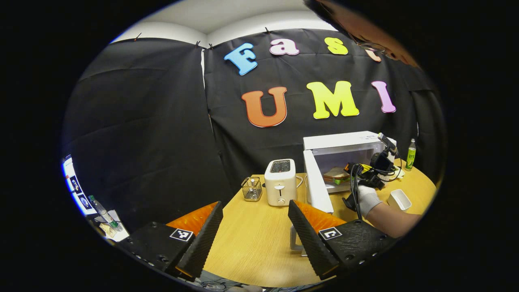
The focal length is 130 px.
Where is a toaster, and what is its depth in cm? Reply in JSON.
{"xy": [279, 182], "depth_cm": 44.8}
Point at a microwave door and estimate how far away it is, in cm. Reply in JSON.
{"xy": [318, 186], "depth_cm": 21.2}
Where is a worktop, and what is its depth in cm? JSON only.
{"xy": [251, 239], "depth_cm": 31.3}
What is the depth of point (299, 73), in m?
0.711
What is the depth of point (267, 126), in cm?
81.4
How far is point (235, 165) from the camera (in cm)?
91.7
